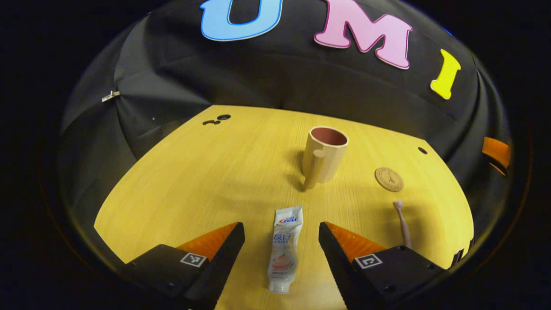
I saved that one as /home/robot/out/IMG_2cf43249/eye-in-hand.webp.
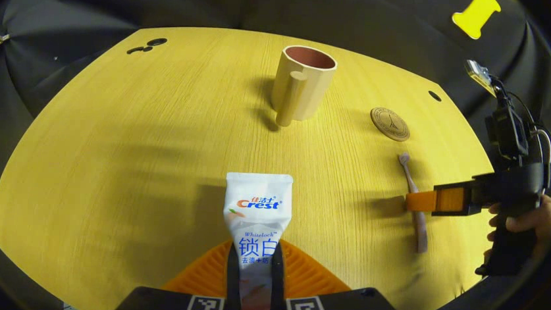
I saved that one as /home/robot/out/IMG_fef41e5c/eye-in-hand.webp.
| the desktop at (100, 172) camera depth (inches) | 7.7 |
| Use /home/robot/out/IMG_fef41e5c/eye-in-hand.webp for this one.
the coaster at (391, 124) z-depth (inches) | 14.4 |
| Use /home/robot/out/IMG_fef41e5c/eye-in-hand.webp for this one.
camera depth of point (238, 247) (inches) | 4.8 |
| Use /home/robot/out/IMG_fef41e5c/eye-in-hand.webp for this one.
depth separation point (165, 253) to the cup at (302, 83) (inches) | 2.7 |
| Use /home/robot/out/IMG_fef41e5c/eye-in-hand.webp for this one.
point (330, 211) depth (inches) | 9.3 |
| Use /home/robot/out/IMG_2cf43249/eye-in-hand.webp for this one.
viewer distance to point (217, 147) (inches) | 14.7 |
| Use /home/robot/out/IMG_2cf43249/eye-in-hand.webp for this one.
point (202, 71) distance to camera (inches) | 18.7 |
